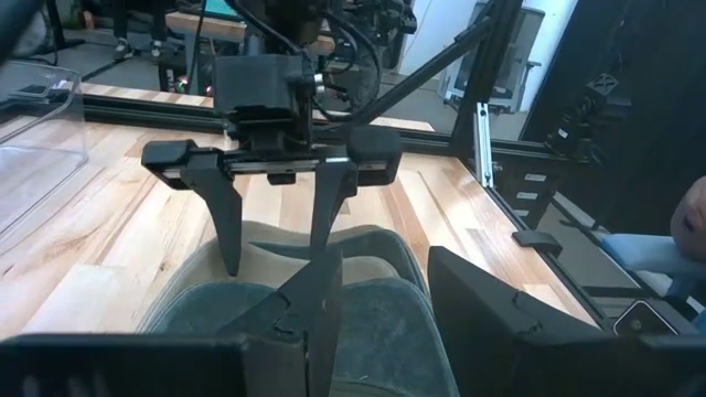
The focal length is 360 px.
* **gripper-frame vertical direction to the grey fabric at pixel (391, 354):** down
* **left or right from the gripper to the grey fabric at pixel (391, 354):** right
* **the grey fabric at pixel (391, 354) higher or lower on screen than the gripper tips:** lower
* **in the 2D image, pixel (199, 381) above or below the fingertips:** below
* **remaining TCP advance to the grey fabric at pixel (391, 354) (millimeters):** 69
